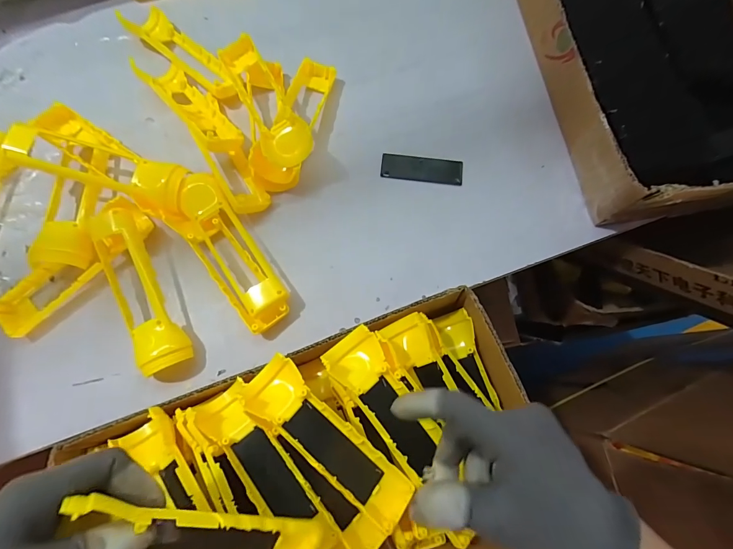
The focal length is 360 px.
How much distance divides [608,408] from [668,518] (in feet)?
0.907

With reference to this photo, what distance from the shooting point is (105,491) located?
21.0cm

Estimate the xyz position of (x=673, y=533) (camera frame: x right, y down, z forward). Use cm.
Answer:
(32.2, 27.1, 37.5)

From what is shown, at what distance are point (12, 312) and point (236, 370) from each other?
0.231 metres

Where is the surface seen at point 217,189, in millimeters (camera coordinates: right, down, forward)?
(-155, -88, 373)

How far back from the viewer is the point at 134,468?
224 millimetres

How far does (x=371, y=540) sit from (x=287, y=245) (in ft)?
0.918

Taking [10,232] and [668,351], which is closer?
[10,232]

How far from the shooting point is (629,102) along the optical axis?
16.46 inches

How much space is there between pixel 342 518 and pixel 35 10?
2.349ft

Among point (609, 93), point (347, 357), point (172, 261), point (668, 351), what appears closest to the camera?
point (347, 357)

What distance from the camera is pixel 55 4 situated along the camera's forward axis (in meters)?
0.483

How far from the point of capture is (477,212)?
0.395 metres

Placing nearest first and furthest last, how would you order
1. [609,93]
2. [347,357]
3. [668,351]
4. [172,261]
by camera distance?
[347,357] → [172,261] → [609,93] → [668,351]

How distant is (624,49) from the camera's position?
41.5 cm

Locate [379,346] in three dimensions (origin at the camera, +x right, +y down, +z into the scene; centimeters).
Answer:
(1.1, 6.3, 31.2)

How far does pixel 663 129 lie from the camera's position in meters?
0.397

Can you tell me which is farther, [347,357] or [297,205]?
[297,205]

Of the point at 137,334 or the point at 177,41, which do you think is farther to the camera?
the point at 177,41

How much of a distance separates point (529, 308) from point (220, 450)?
20.51 inches

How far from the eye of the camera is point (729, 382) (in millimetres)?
431

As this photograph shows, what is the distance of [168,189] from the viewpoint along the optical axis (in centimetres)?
35.9

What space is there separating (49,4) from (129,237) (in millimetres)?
404
